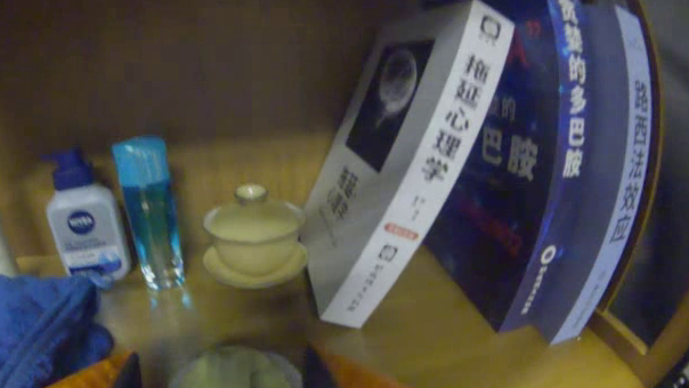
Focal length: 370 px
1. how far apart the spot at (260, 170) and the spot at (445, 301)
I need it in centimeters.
22 cm
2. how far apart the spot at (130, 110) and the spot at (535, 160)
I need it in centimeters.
33 cm
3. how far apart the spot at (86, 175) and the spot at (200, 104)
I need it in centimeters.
13 cm
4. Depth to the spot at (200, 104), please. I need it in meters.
0.32 m
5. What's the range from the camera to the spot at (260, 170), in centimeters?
36 cm
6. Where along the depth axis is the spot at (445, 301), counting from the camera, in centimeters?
28 cm
